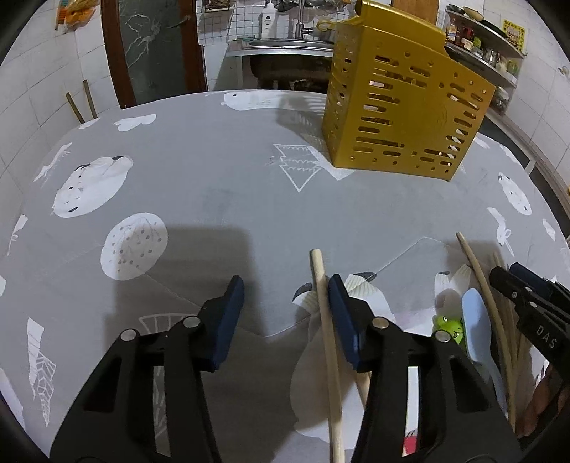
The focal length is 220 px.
Please tell me the depth of point (310, 365) as seen from the camera.
[A] 16 cm [B] 10 cm [C] 6 cm
B
Point (169, 84) and point (183, 288): which is further from the camera?
[A] point (183, 288) [B] point (169, 84)
B
Which lies at the greater depth: point (185, 157) or point (126, 305)?
[A] point (126, 305) [B] point (185, 157)
B
How much is the distance from point (185, 157) to point (310, 365)?
[A] 10 cm [B] 41 cm [C] 83 cm [D] 20 cm
D
How far is point (234, 268) from where the picture was taken?
[A] 13 cm [B] 7 cm
A
I want to know how far point (103, 220) is from the camera.
[A] 14 cm [B] 22 cm [C] 9 cm
A
How far does point (169, 84) sit from point (183, 288)?
[A] 105 cm [B] 152 cm
B
